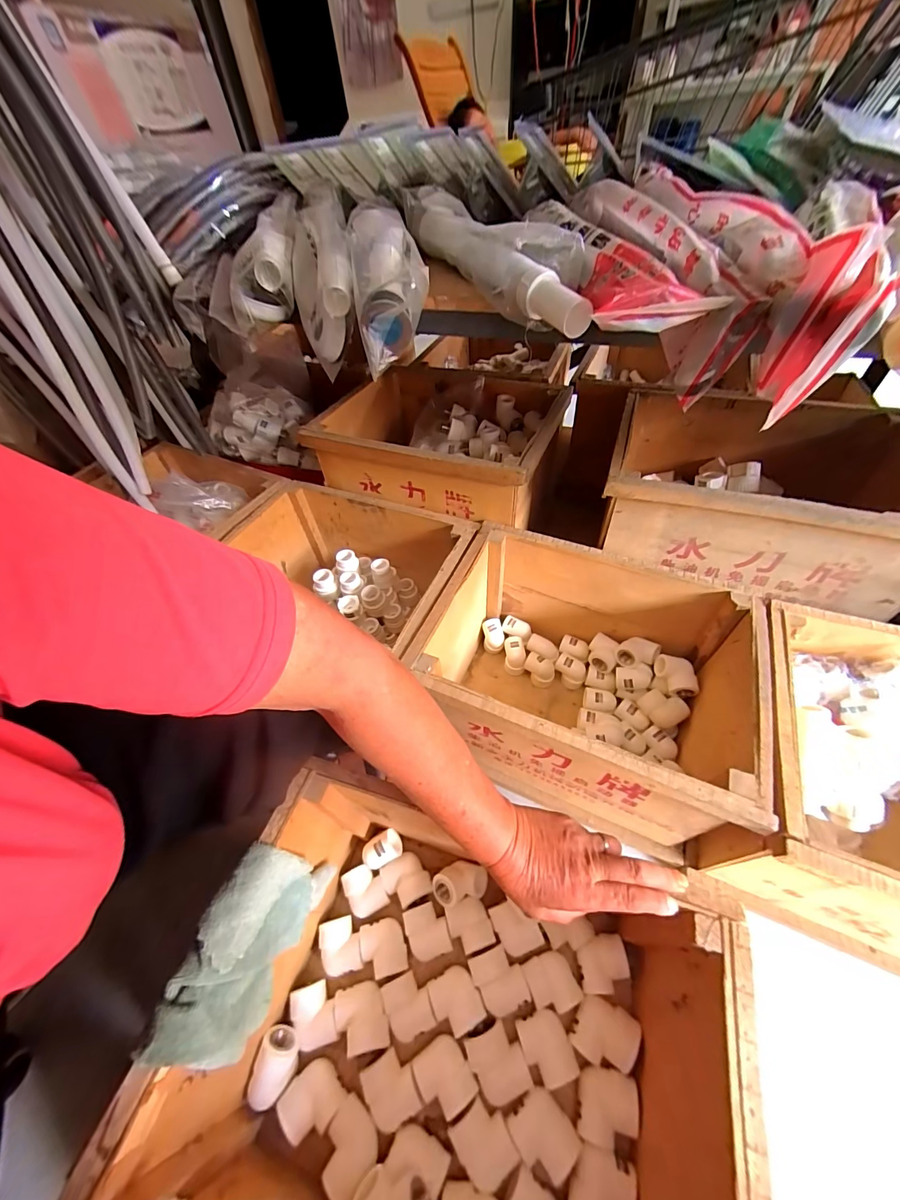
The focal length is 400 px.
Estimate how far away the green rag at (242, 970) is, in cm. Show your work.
Edges: (289, 852), (183, 1068)
Real size: about 23.0 cm
Size in pixels = sqrt((289 - 183)^2 + (1068 - 852)^2) = 241 px
Distance from the camera = focal length * real size / size in pixels = 400 * 23.0 / 241 = 38.2 cm
